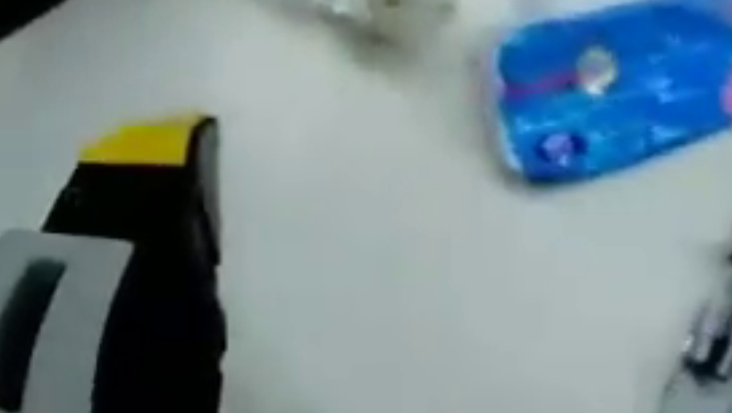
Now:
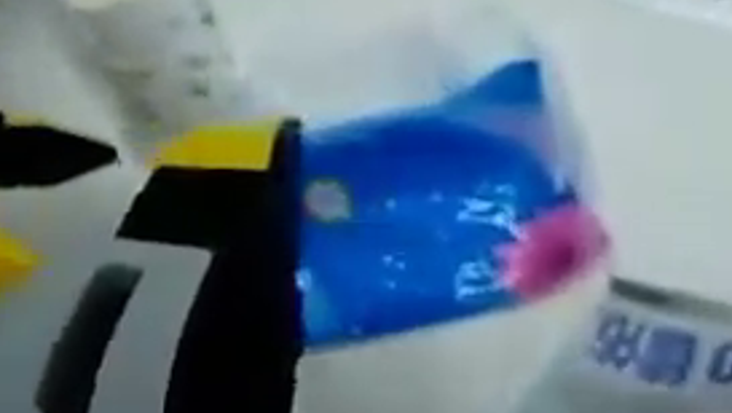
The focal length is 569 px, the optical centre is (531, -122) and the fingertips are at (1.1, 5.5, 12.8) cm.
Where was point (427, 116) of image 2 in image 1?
[668, 1]
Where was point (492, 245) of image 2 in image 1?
[717, 85]
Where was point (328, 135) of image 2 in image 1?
[590, 18]
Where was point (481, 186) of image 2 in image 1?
[705, 47]
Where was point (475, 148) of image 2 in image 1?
[699, 22]
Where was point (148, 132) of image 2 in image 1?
[377, 54]
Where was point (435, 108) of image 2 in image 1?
out of view
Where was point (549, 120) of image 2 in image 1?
out of view
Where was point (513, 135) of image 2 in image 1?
[724, 12]
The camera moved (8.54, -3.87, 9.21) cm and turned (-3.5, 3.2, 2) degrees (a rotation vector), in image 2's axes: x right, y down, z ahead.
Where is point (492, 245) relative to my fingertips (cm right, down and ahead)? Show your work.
In image 1: (717, 85)
Lens distortion: too large to triangulate
Estimated depth ~ 14.7 cm
Right of the camera ~ -1.2 cm
Down from the camera ~ 11.2 cm
From the fingertips = (right, down, depth) - fingertips = (-1.2, 11.2, 14.7) - (1.1, 5.5, 12.8) = (-2.3, 5.7, 1.9) cm
Between the fingers? no
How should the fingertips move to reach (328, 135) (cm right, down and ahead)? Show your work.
In image 1: (590, 18)
Lens distortion: too large to triangulate
Estimated depth ~ 16.3 cm
Right of the camera ~ -6.6 cm
Down from the camera ~ 8.3 cm
From the fingertips = (right, down, depth) - fingertips = (-6.6, 8.3, 16.3) - (1.1, 5.5, 12.8) = (-7.7, 2.8, 3.5) cm
Between the fingers? no
